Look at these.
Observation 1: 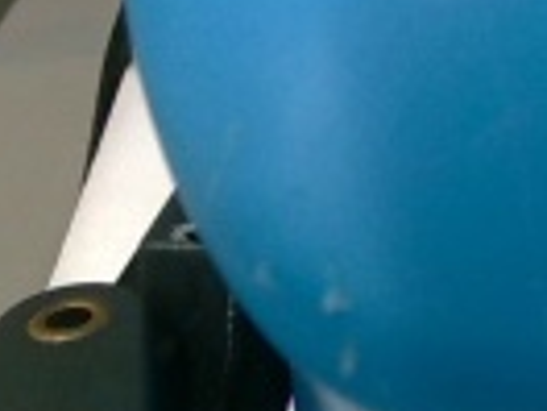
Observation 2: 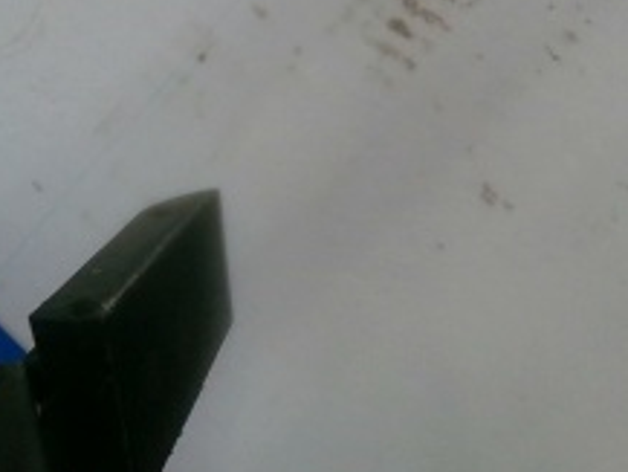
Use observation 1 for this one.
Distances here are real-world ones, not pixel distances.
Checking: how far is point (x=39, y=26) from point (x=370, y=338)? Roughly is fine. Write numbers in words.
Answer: One thousand six hundred forty-five millimetres.
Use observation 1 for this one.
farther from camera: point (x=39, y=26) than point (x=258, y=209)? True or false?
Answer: True.
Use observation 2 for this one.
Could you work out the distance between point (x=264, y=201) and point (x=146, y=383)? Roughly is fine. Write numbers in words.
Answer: One hundred ninety-nine millimetres.
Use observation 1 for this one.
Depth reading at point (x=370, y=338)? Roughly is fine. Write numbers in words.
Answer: Fifty-two millimetres.
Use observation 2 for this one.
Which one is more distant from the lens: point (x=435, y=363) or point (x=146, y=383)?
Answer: Point (x=435, y=363).
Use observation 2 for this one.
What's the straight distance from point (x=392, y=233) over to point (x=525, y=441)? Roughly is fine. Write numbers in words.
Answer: One hundred nine millimetres.
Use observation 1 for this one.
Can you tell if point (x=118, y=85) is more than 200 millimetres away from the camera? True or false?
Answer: True.
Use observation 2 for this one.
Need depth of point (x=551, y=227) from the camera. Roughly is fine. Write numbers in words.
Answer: Two hundred fifty-nine millimetres.
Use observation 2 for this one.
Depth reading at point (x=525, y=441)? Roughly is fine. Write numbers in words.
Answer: Two hundred seventy-one millimetres.
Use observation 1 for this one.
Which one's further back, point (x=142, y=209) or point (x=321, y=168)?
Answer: Point (x=142, y=209).
